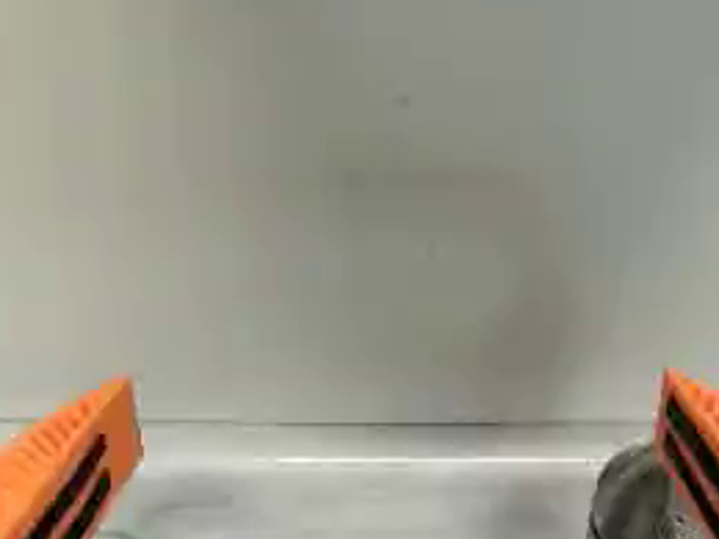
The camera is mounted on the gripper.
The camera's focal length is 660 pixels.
**the depth at the spot at pixel column 51, row 142 in cm? Round it.**
28 cm

**the depth at the spot at pixel column 286, row 476 in cm? Round it.**
39 cm

**the depth at the spot at pixel column 593, row 333 in cm? Round it.**
34 cm

**the depth at the spot at pixel column 631, row 366 in cm? Round it.**
36 cm

